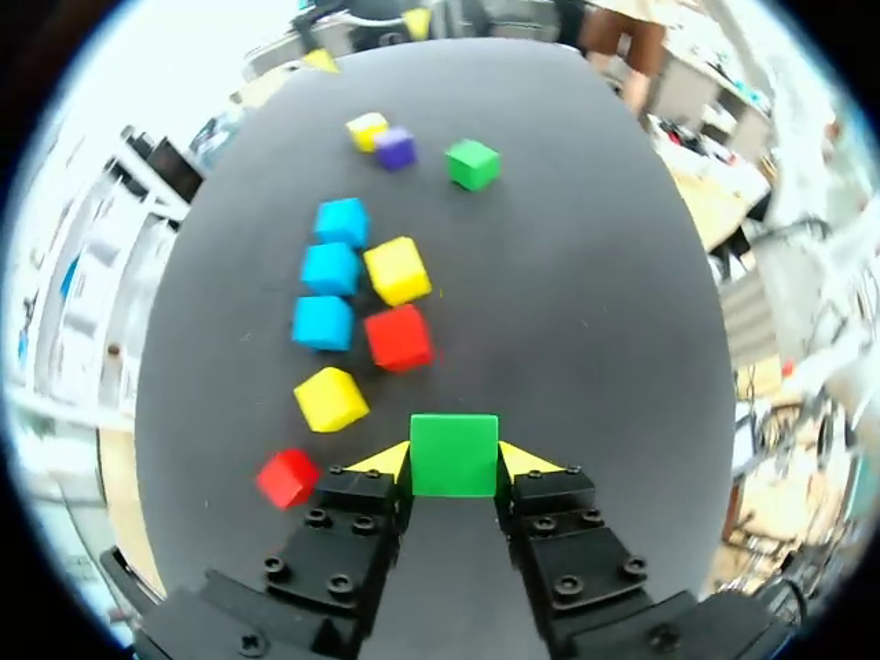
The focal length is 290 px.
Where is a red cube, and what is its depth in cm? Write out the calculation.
Location: (399, 337)
Edge pixels: (371, 348), (426, 331)
Size in the image = sqrt((426 - 371)^2 + (348 - 331)^2) = 58 px
True size: about 3.5 cm
Depth = focal length * true size / size in the image = 290 * 3.5 / 58 = 17.5 cm
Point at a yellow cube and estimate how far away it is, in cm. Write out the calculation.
Location: (395, 267)
Edge pixels: (373, 282), (421, 262)
Size in the image = sqrt((421 - 373)^2 + (282 - 262)^2) = 52 px
True size: about 3.4 cm
Depth = focal length * true size / size in the image = 290 * 3.4 / 52 = 19.0 cm
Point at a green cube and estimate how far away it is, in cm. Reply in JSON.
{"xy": [454, 447], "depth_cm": 9.5}
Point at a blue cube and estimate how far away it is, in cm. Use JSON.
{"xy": [322, 316], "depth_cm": 17.6}
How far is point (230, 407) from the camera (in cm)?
19.2
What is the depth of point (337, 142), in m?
0.273
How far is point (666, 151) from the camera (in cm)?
103.8
